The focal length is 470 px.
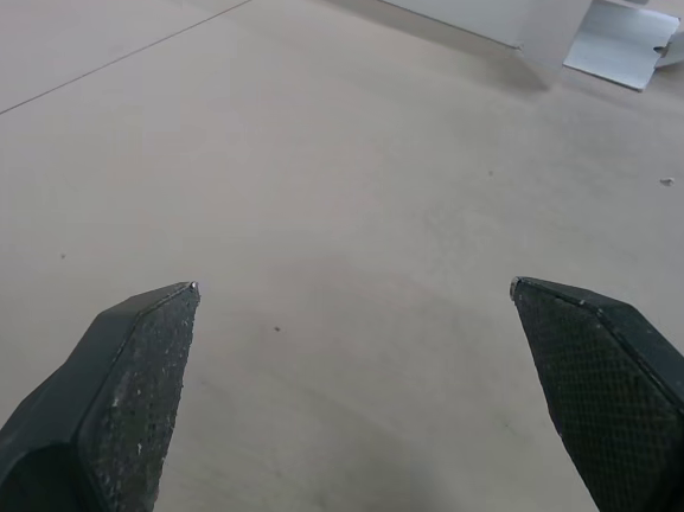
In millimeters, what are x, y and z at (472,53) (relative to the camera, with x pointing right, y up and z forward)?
(84, 131, 305)

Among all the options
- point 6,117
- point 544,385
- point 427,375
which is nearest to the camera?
point 544,385

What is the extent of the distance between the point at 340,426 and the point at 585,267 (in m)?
0.120

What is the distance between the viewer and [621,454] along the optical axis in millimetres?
67

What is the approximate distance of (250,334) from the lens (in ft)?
0.464

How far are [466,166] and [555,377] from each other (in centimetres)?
15.2

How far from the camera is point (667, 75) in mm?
323

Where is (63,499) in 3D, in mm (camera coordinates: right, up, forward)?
(-33, -29, 54)

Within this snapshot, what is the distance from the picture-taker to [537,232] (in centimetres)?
19.6

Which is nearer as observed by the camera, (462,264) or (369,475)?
(369,475)

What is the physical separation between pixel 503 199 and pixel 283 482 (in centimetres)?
15.1

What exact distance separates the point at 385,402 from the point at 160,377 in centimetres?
7.3

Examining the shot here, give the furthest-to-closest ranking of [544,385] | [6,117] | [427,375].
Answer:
[6,117]
[427,375]
[544,385]

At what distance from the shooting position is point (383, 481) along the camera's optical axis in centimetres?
11.7

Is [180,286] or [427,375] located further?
[427,375]

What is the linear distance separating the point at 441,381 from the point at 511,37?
0.862 feet

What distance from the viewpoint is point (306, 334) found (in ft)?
0.475

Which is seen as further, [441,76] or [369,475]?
[441,76]

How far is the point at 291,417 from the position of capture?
0.413ft

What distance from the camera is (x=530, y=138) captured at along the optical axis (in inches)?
9.75

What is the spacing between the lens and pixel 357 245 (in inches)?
6.93

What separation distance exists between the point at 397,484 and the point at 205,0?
30.9 centimetres

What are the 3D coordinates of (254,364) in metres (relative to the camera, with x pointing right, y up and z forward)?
(-0.026, -0.032, 0.135)
